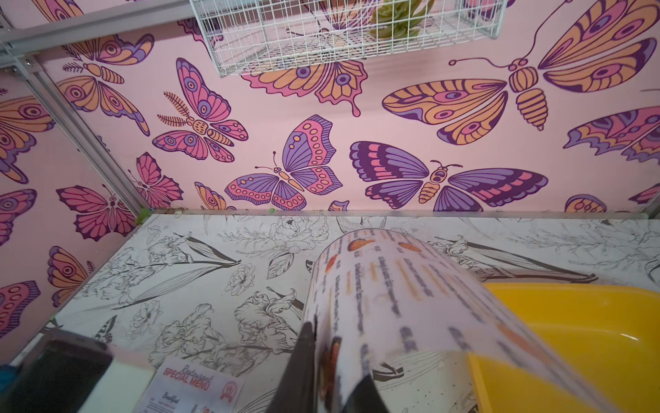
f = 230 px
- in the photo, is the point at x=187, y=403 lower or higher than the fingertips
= lower
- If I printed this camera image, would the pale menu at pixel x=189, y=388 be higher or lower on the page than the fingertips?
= lower
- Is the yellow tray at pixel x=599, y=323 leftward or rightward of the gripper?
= right
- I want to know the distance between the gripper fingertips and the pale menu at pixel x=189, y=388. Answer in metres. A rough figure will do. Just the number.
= 0.36
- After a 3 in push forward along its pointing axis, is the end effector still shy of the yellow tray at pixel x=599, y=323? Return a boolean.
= true
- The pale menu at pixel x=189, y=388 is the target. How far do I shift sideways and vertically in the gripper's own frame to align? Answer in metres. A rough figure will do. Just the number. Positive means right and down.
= -0.19, 0.28
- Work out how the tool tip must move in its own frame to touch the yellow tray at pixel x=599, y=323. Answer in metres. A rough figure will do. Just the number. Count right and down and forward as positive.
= 0.35, 0.18, 0.14
